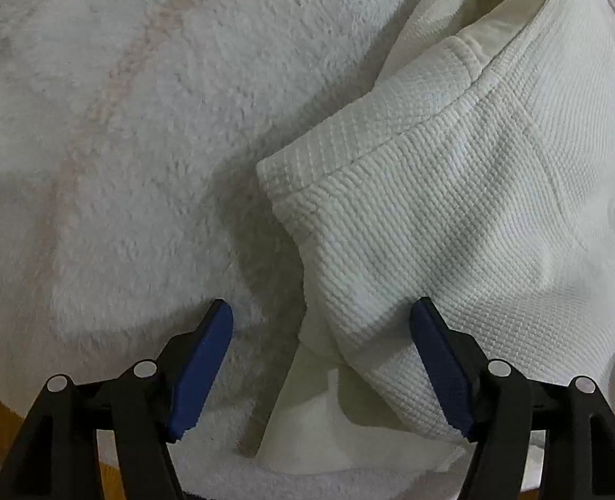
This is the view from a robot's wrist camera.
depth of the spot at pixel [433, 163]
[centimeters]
10.1
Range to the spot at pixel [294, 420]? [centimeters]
12.8
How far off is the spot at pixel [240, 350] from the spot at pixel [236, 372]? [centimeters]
1.1
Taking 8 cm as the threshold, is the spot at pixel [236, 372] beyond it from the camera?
Yes
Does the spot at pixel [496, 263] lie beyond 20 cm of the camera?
No
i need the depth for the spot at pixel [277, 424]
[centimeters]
13.0
